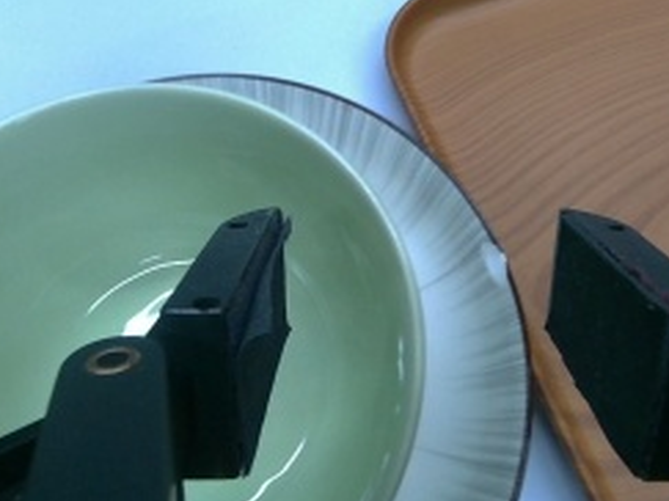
The distance from the camera to the spot at (373, 17) exceeds that to the pale green ceramic bowl at (39, 238) by 6.5 cm.
The distance from the camera to the spot at (626, 494) is 16.2 cm.
The z-distance from the camera to the spot at (551, 39) is 21.9 cm.
The camera's distance to the spot at (505, 337) comes out to 15.7 cm.
The range from the camera to the spot at (174, 232) is 18.1 cm.
From the lens, the spot at (598, 172) is about 19.8 cm away.
The estimated depth of the spot at (359, 428) from the camera is 16.3 cm.
